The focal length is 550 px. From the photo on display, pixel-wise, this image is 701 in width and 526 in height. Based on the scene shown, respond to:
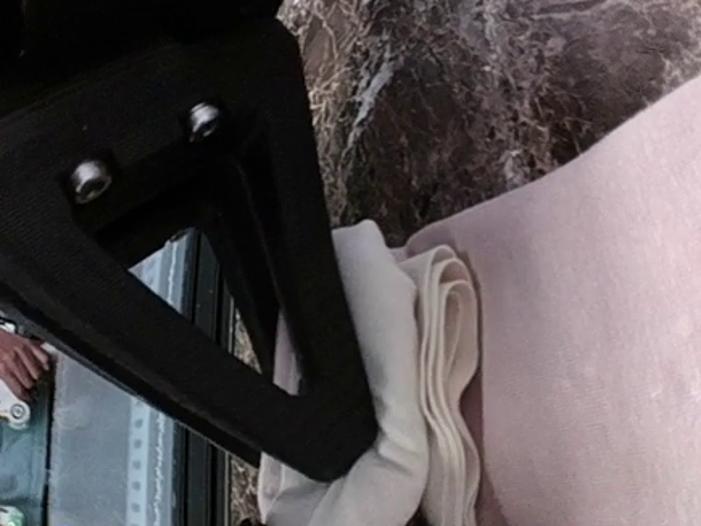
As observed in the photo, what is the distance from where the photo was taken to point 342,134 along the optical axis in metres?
0.16

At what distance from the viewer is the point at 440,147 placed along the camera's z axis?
4.76 inches

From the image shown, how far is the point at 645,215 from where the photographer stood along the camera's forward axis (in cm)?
7.5

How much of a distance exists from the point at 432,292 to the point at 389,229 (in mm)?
37

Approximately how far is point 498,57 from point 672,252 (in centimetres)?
6.0

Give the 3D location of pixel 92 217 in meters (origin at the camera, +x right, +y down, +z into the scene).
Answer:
(-0.041, -0.008, 0.081)

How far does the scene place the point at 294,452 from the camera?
0.09 m

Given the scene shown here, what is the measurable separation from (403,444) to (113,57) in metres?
0.08

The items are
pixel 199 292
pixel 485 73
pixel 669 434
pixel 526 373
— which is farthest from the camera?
pixel 199 292

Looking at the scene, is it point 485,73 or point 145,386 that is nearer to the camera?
point 145,386

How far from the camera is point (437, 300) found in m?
0.10

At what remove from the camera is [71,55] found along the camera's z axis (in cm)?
7.6

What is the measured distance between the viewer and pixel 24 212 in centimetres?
6.8

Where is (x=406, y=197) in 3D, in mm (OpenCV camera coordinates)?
(13, -15, 128)

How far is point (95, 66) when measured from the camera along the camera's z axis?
7.7 centimetres

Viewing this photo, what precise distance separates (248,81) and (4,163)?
0.04 metres

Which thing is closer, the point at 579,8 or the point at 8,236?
the point at 8,236

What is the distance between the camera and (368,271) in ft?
0.32

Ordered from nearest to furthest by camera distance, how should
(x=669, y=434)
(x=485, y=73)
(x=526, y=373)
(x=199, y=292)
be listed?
(x=669, y=434) < (x=526, y=373) < (x=485, y=73) < (x=199, y=292)

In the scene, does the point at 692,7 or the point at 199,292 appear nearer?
the point at 692,7

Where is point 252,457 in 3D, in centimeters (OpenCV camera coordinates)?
(-1.8, 3.7, 9.9)

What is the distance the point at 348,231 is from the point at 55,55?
0.06 m

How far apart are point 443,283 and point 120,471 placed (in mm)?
259
